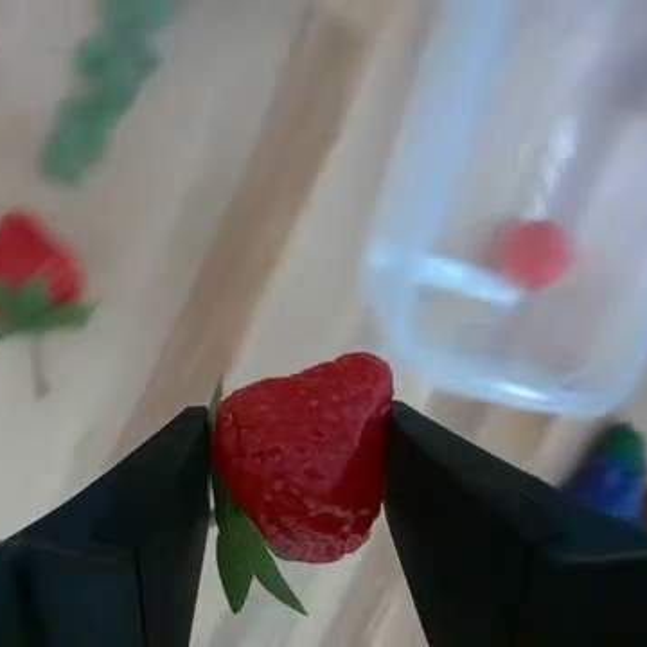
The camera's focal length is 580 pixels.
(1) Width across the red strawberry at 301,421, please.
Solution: 2.7 centimeters.
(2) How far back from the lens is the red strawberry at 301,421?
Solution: 9.1 centimeters.
